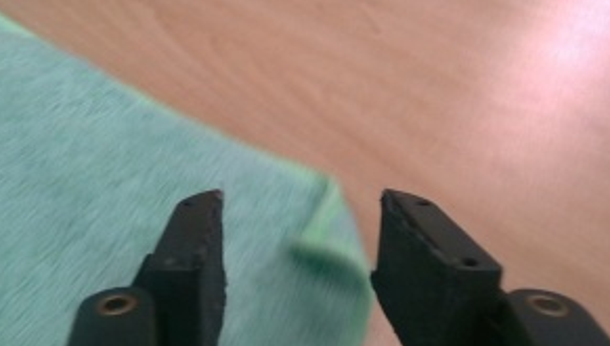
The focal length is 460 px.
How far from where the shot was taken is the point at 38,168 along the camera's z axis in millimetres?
142

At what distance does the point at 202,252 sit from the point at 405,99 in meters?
0.13

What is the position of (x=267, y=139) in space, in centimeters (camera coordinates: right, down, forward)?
(-1.4, -1.2, 16.3)

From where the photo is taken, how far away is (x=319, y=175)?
157mm

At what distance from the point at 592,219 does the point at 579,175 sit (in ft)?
0.06

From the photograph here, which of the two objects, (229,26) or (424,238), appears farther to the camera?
(229,26)

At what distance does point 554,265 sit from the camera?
0.15m

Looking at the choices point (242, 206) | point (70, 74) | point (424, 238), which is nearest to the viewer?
point (424, 238)

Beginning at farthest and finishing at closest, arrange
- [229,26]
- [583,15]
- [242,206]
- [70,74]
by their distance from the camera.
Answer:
[583,15], [229,26], [70,74], [242,206]

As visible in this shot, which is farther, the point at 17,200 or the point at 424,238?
the point at 17,200

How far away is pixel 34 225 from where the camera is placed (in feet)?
0.42

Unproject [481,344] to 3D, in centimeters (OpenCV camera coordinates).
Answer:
(2.8, 2.8, 7.4)

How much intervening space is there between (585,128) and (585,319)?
0.488ft

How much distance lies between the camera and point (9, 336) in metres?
0.11

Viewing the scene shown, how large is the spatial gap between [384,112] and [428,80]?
2.9cm

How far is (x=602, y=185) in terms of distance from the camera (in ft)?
0.57

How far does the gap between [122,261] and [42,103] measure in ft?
0.24

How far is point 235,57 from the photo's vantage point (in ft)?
0.61

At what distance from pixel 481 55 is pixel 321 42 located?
7.1 cm

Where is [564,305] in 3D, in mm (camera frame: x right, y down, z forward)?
(38, 20, 69)

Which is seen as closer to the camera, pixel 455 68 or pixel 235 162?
pixel 235 162

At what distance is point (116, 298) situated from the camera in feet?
0.21

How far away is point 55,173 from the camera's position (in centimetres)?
14.1
